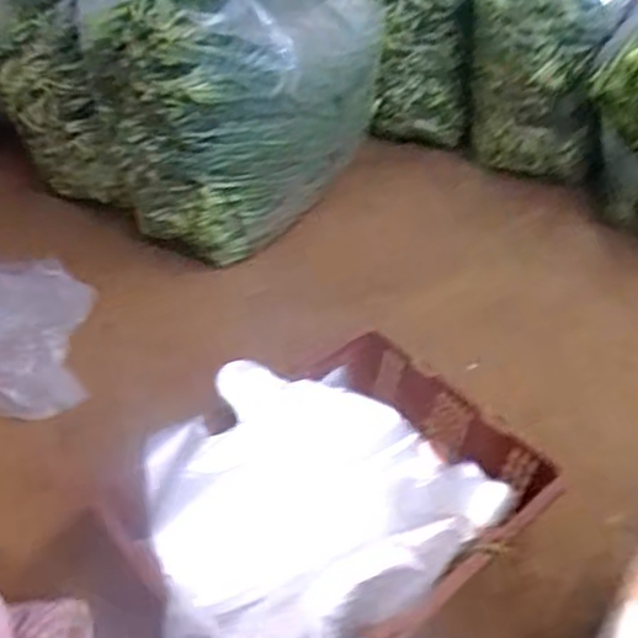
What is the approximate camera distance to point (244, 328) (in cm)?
128.6

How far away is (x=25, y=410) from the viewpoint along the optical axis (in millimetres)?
1068

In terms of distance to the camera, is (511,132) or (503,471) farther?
(511,132)

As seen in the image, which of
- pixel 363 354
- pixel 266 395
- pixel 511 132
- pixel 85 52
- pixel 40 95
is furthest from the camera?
pixel 511 132

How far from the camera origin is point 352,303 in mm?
1304

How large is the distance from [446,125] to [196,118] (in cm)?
66.6

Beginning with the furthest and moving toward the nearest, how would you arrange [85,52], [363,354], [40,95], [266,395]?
[40,95], [85,52], [363,354], [266,395]

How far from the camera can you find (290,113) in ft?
4.171

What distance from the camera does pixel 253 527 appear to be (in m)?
0.859

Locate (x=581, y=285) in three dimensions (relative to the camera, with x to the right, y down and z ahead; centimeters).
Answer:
(45.7, -6.1, 135.7)

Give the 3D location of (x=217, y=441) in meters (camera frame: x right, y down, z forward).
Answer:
(-0.117, 0.139, 0.877)

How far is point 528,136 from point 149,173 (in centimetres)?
76.7

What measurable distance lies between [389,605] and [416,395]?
29.6cm

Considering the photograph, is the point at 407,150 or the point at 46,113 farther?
the point at 407,150

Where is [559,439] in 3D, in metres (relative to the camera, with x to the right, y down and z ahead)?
(0.351, 0.174, 1.153)

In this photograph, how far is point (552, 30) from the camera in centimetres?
140.0

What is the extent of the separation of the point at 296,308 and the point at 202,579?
22.14 inches

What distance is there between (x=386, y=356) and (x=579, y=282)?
487mm

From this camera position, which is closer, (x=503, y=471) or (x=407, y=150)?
(x=503, y=471)

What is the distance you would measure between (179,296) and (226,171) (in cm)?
23.0

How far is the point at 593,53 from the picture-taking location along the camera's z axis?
1.409m

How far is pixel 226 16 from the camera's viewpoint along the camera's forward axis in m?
1.154

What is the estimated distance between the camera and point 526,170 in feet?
5.180
